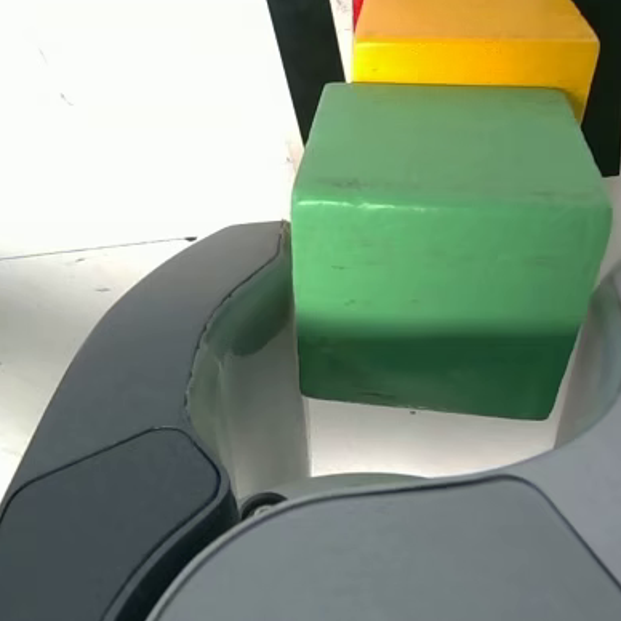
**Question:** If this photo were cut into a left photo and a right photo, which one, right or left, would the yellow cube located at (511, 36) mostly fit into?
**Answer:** right

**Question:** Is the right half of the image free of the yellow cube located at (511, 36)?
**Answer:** no

